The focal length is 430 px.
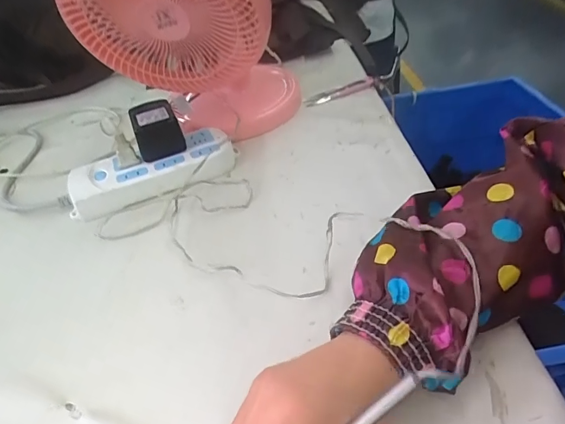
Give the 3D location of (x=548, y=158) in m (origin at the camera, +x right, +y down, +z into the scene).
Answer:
(0.181, -0.037, 0.294)

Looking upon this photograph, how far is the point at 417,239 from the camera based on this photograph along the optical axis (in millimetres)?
289

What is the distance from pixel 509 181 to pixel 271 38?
0.62 meters

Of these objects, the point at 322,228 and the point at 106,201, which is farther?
the point at 106,201

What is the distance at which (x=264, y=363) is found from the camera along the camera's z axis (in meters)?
0.31

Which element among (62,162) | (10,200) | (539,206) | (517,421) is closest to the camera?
(517,421)

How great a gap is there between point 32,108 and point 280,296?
0.60m

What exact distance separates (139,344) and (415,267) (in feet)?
0.70

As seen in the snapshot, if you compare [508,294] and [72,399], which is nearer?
[508,294]

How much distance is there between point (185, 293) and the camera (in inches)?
14.28

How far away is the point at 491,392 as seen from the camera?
271 millimetres

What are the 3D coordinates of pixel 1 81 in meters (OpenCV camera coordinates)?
(-0.509, -0.236, 0.783)

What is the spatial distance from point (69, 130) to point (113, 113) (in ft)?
0.22

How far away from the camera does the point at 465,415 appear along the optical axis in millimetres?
264

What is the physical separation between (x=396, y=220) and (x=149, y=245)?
235 millimetres

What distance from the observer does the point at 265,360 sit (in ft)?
1.01

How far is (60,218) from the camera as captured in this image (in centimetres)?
46.5

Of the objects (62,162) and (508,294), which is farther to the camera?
(62,162)

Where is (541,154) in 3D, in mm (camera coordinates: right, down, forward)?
(183, -40, 304)

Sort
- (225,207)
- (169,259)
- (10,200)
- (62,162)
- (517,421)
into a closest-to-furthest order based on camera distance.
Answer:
(517,421) < (169,259) < (225,207) < (10,200) < (62,162)

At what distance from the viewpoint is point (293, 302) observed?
0.34 meters

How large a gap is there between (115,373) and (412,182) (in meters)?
0.33

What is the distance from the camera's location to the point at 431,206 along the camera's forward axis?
359mm
